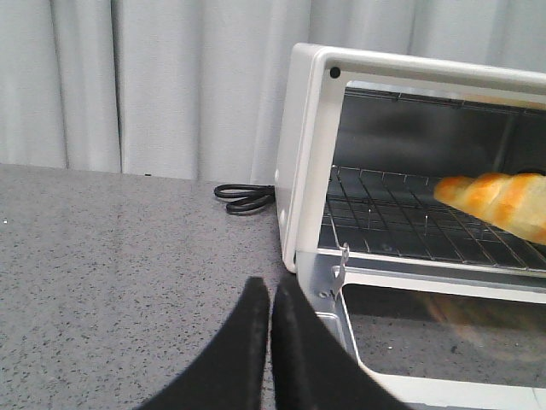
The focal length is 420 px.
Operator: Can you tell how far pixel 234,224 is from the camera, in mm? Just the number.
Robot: 492
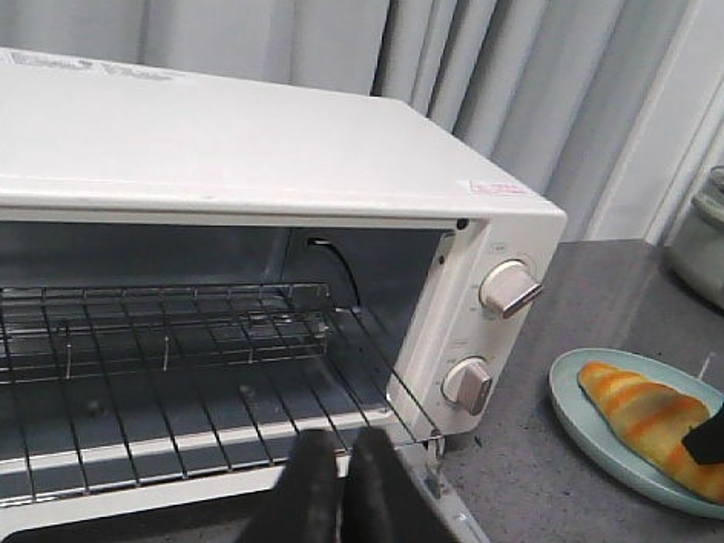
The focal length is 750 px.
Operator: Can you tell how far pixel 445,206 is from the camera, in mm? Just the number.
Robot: 413
